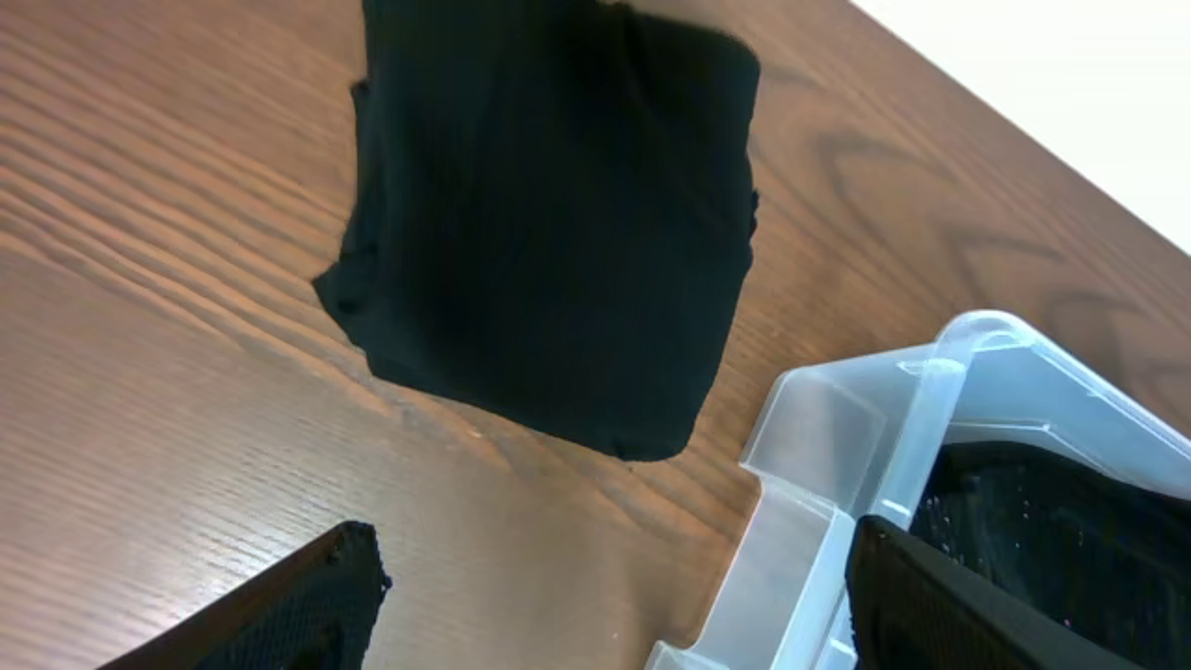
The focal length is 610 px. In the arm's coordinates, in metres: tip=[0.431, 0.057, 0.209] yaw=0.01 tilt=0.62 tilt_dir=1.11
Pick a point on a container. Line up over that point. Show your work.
Container: pixel (862, 415)
Going straight down, the gripper lands at: (463, 440)
Error right in the image ≈ 0.157 m
Error up in the image ≈ 0.015 m
Image right, in the arm's axes = (cos(yaw), sin(yaw)) = (cos(0.01), sin(0.01)) = (1.000, 0.010)
Image up, in the arm's axes = (-sin(yaw), cos(yaw)) = (-0.010, 1.000)
Move = error right × image right + error up × image up = 0.157 × (1.000, 0.010) + 0.015 × (-0.010, 1.000) = (0.157, 0.017) m
New position = tip + move = (0.431, 0.057) + (0.157, 0.017) = (0.588, 0.074) m
Length of the move = √(0.157² + 0.017²) = 0.158 m
Lined up already (within 0.02 m)? 0.158 ≥ 0.02, so no
